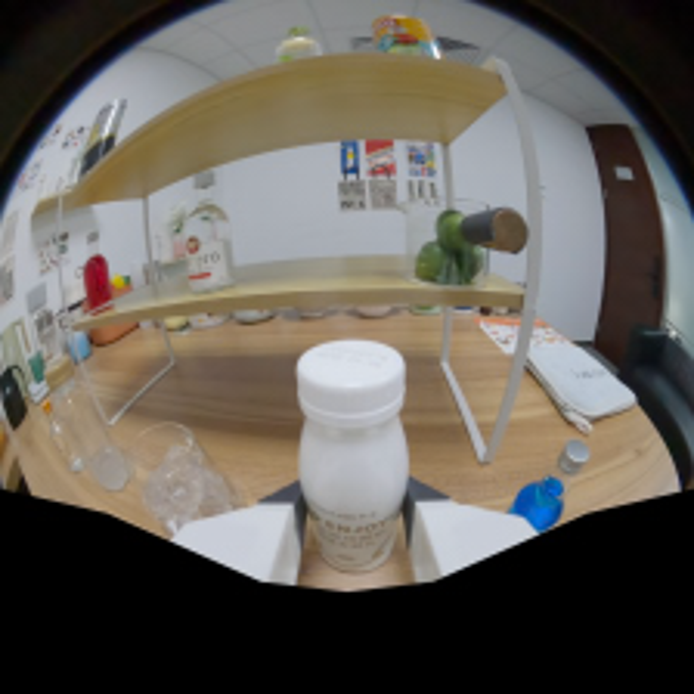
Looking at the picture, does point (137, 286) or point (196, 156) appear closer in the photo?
point (196, 156)

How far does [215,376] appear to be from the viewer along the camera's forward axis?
391mm

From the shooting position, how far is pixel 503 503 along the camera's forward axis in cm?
17.0

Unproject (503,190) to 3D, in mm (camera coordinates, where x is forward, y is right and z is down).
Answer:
(1547, 1202, -1221)

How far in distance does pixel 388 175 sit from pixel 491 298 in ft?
6.289

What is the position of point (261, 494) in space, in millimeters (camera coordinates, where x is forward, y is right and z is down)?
(201, -74, 125)

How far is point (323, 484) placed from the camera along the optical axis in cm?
9.0

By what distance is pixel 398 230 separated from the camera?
1.796m

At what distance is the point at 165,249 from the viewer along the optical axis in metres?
1.217

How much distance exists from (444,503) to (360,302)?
11.8 centimetres

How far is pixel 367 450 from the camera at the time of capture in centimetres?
8.6

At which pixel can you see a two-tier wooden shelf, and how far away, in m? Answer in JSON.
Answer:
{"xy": [311, 286], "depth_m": 0.170}

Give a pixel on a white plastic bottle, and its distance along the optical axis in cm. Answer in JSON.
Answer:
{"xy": [351, 453], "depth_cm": 8.6}

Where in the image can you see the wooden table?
[295,379]

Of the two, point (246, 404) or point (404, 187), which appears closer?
point (246, 404)

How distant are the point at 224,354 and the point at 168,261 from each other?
1.194m

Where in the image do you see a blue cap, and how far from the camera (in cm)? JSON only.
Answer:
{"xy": [537, 503], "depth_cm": 11.1}

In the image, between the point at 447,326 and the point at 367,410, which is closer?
the point at 367,410

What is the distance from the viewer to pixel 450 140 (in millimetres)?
238

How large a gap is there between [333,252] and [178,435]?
1.904m

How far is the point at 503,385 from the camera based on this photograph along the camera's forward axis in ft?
1.077
